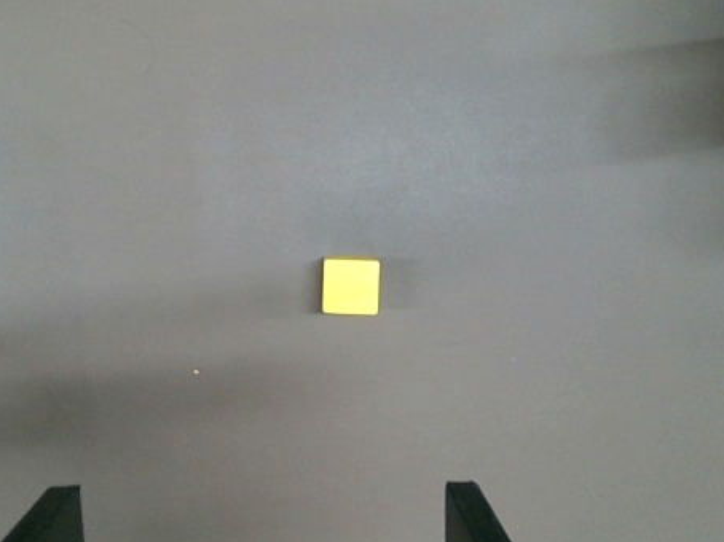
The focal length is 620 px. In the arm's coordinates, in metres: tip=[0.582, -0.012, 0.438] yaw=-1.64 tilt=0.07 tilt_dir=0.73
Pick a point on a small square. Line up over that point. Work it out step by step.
Small square: pixel (350, 279)
Going straight down, the gripper lands at: (311, 299)
Offset right in the image ≈ 0.036 m
Offset up in the image ≈ 0.024 m
Image right, in the arm's axes = (cos(yaw), sin(yaw)) = (cos(-1.64), sin(-1.64)) = (-0.069, -0.998)
Image up, in the arm's axes = (-sin(yaw), cos(yaw)) = (0.998, -0.069)
Move = offset right × image right + offset up × image up = 0.036 × (-0.069, -0.998) + 0.024 × (0.998, -0.069) = (0.021, -0.038) m
Target = tip + move = (0.582, -0.012) + (0.021, -0.038) = (0.603, -0.050) m
Distance to move = √(0.021² + (-0.038)²) = 0.043 m
Lined up already (within 0.02 m)? 0.043 ≥ 0.02, so no
